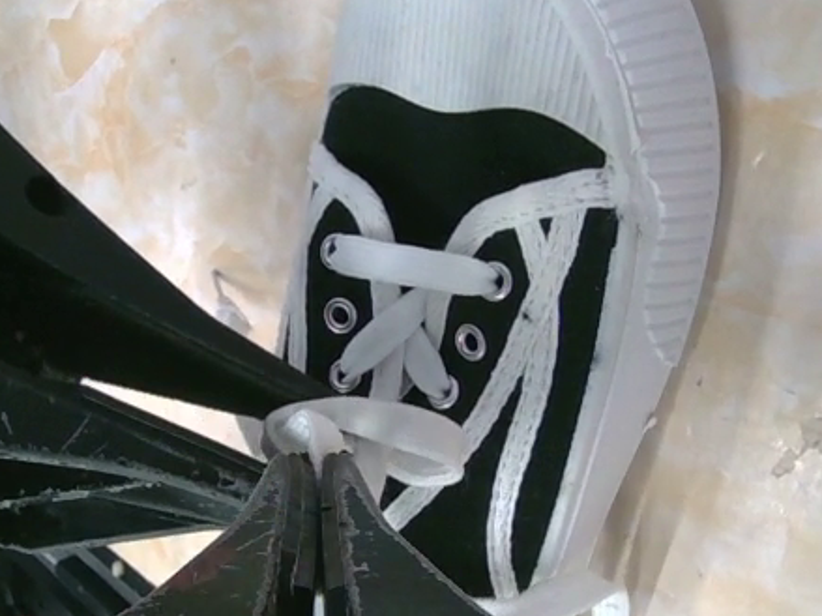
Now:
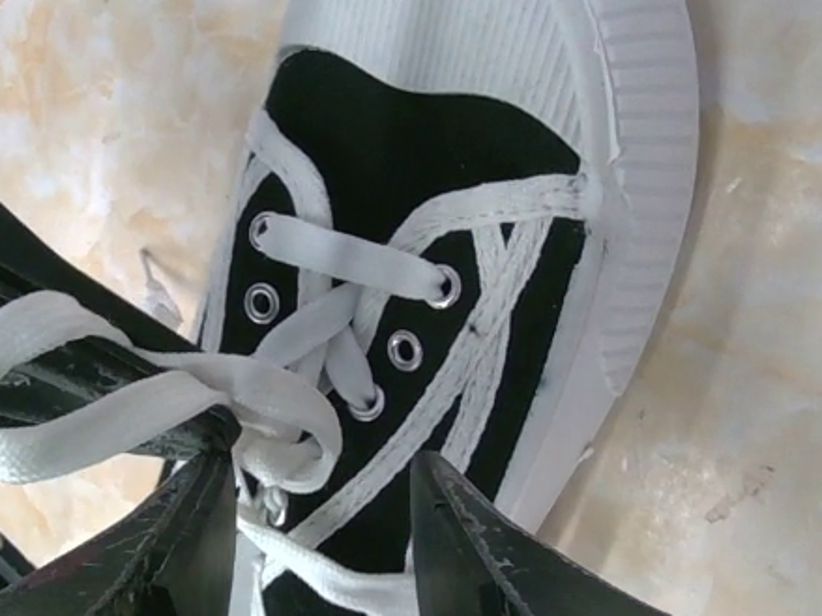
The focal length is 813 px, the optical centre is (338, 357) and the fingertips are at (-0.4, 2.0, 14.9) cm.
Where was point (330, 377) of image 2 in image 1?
[410, 374]
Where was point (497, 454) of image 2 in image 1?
[560, 428]
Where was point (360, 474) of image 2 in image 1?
[444, 459]
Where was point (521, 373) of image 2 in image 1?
[574, 352]
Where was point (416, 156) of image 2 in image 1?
[459, 168]
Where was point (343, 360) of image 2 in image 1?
[419, 357]
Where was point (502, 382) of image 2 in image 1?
[558, 362]
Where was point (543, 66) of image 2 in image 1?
[562, 75]
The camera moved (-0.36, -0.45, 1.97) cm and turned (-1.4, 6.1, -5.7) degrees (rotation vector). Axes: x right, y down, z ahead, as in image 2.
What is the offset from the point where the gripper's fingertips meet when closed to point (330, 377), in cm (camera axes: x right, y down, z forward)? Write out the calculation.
In image 1: (410, 374)
Lens distortion: small
With the camera's turn undone = (410, 374) rotated by (1.4, -6.1, 5.7) degrees = (322, 357)
Parallax in y = 357 − 377 = -20 px
Pixels from centre = 357 − 357 = 0 px
Depth = (focal length × move down − pixels from centre × move ahead) ÷ parallax = (813 × (-0.45) − 0 × 1.97) ÷ (-20) = (-365.85 − 0) ÷ (-20) = -365.85 ÷ (-20) = 18.3 cm
Right of the camera = (x − centre x) × depth ÷ focal length = (330 − 338) × 18.3 ÷ 813 = -0.2 cm
Down from the camera = (y − centre y) × depth ÷ focal length = (377 − 357) × 18.3 ÷ 813 = 0.5 cm
From the fingertips = (right, down, depth) − fingertips = (-0.2, 0.5, 18.3) − (-0.4, 2.0, 14.9) = (0.2, -1.5, 3.4) cm
Would the fingertips close on that exact spot? no
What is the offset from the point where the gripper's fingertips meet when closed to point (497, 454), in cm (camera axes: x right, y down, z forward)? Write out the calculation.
In image 1: (560, 428)
Lens distortion: small
With the camera's turn undone = (560, 428) rotated by (1.4, -6.1, 5.7) degrees = (462, 424)
Parallax in x = 462 − 497 = -35 px
Pixels from centre = 462 − 338 = 124 px
Depth = (focal length × move right − pixels from centre × move ahead) ÷ parallax = (813 × (-0.36) − 124 × 1.97) ÷ (-35) = (-292.68 − 244.28) ÷ (-35) = -536.96 ÷ (-35) = 15.3 cm
Right of the camera = (x − centre x) × depth ÷ focal length = (497 − 338) × 15.3 ÷ 813 = 3.0 cm
Down from the camera = (y − centre y) × depth ÷ focal length = (454 − 357) × 15.3 ÷ 813 = 1.8 cm
From the fingertips = (right, down, depth) − fingertips = (3.0, 1.8, 15.3) − (-0.4, 2.0, 14.9) = (3.4, -0.2, 0.4) cm
Would the fingertips close on that exact spot? maybe
